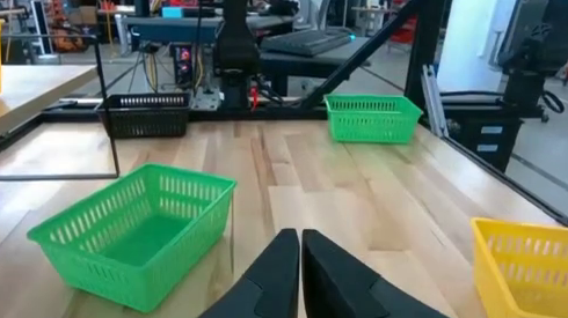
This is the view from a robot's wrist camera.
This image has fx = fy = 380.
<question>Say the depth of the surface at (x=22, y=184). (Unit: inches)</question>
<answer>20.9 in</answer>
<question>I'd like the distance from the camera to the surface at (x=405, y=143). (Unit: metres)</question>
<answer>0.752 m</answer>
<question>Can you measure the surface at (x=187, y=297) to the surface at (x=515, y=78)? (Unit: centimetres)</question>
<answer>93.2 cm</answer>
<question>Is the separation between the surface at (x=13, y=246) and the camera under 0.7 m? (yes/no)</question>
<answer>yes</answer>
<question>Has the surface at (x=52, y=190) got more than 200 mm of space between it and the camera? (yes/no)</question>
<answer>yes</answer>
